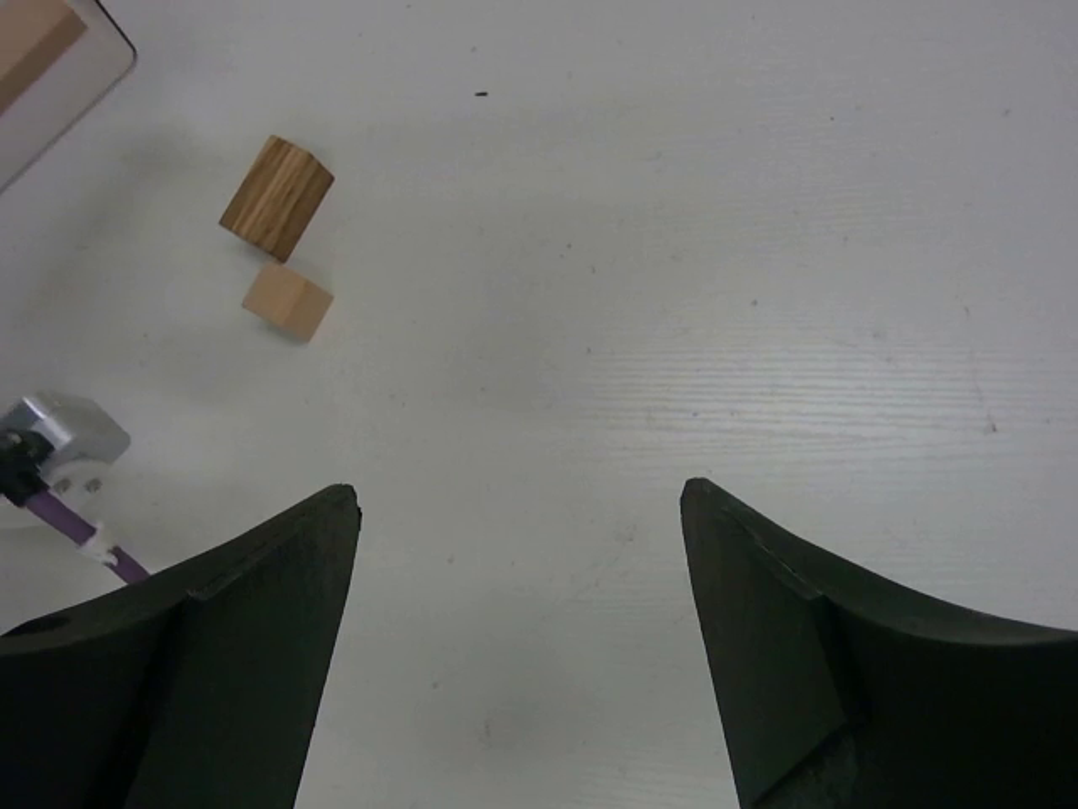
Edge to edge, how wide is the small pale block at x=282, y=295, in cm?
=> 4.0 cm
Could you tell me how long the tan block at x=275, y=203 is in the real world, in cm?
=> 5.9 cm
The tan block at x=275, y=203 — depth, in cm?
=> 36.4 cm
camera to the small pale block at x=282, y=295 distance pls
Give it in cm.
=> 35.5 cm
